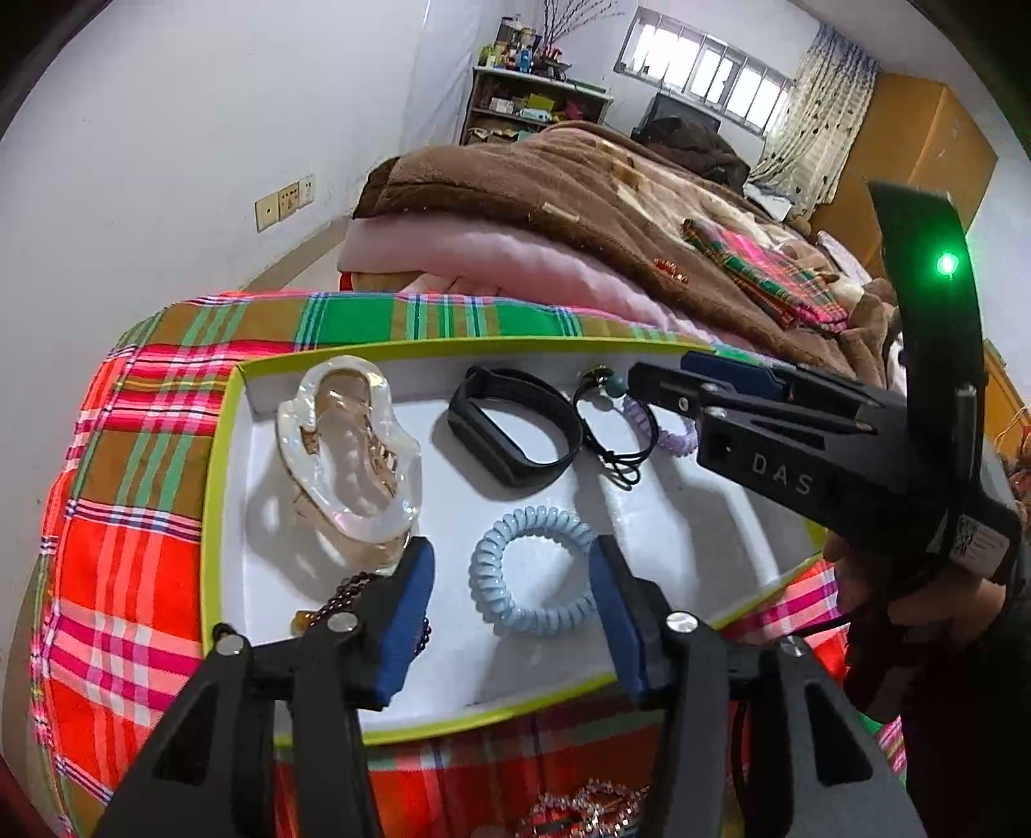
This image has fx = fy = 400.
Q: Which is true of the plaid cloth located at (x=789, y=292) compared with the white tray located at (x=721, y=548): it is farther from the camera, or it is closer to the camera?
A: farther
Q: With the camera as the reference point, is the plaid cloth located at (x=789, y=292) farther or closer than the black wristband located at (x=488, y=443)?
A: farther
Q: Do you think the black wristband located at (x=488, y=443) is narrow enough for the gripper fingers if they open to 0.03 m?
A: no
